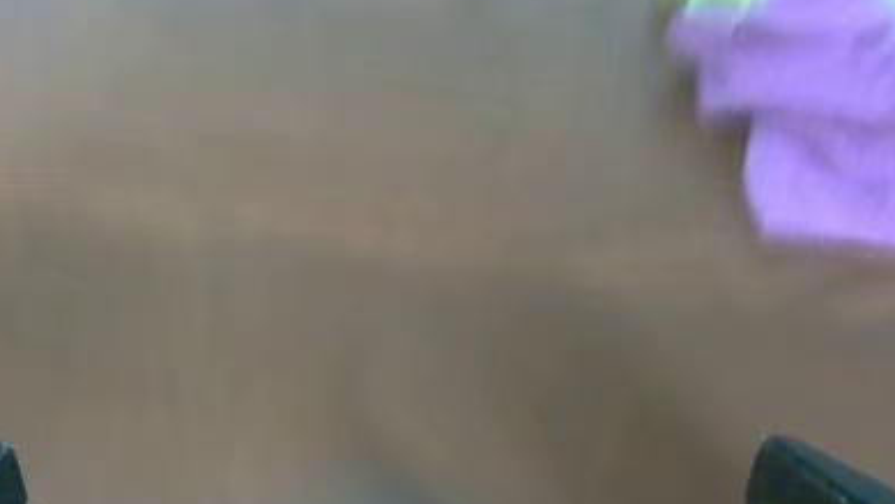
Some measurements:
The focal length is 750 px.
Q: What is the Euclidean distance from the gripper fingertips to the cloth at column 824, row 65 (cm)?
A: 42.3
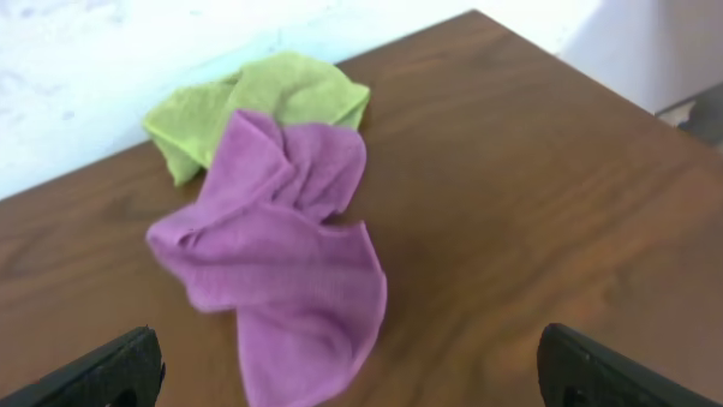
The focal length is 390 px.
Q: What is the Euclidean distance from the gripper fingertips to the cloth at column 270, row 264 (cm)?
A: 16.8
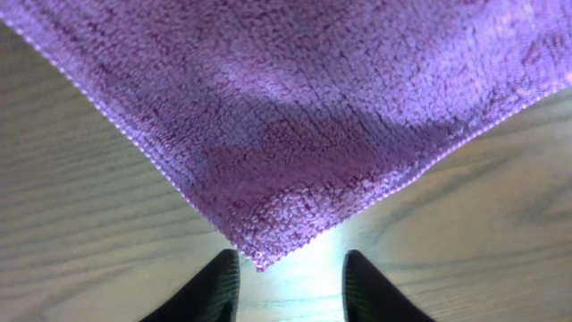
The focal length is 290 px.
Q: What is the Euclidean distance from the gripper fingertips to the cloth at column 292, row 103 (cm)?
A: 5.4
